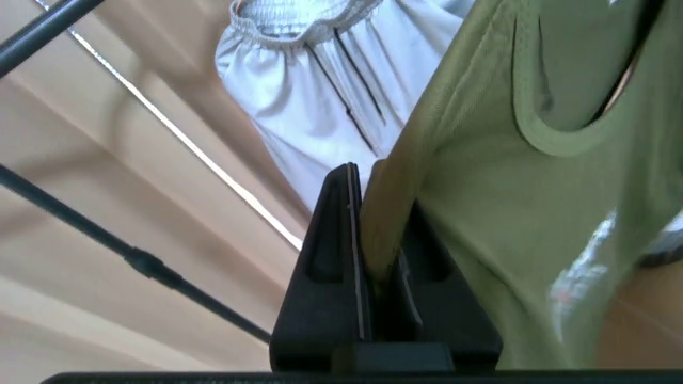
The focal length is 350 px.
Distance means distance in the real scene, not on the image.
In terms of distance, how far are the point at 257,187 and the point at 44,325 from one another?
0.54 m

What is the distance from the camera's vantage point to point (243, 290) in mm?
931

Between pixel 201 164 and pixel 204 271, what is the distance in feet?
0.95

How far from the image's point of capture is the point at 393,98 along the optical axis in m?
0.55

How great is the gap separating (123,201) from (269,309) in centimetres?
51.5

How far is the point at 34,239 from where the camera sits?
637 millimetres

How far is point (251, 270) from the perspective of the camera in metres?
0.94

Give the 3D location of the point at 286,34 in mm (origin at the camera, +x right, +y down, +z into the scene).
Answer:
(-74, -237, 533)

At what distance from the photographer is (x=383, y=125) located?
0.62 meters

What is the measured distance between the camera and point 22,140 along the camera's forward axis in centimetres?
55.6

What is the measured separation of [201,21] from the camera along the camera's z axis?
0.60 metres

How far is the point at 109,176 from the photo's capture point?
2.155ft

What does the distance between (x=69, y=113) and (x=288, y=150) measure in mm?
376

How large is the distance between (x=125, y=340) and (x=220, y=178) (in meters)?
0.46

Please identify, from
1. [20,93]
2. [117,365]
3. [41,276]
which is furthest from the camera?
[117,365]

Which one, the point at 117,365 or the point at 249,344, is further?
the point at 249,344

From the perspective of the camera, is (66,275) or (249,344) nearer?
(66,275)

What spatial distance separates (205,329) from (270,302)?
7.28 inches

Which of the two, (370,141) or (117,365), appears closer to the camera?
(370,141)

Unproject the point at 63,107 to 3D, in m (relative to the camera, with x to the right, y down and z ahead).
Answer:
(-0.452, -0.137, 0.580)

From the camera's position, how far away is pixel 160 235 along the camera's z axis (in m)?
0.74

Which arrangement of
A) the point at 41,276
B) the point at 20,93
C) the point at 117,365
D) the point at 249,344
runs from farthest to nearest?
1. the point at 249,344
2. the point at 117,365
3. the point at 41,276
4. the point at 20,93

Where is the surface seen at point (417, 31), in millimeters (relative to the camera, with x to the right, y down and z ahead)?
(110, -210, 461)
